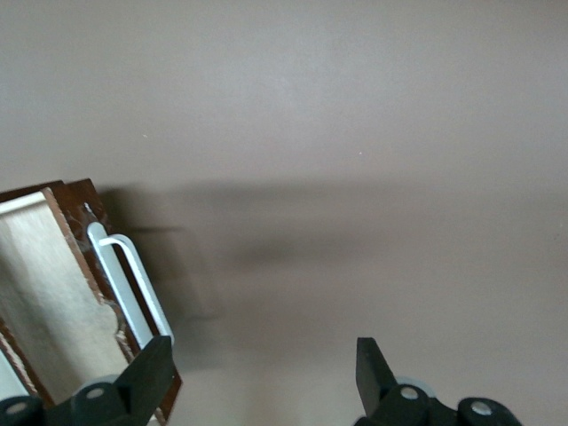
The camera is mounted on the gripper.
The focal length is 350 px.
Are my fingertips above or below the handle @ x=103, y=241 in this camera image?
below
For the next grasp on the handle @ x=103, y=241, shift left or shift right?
left
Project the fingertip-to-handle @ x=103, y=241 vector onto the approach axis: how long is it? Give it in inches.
around 9.9 inches
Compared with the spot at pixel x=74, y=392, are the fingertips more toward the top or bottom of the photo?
top
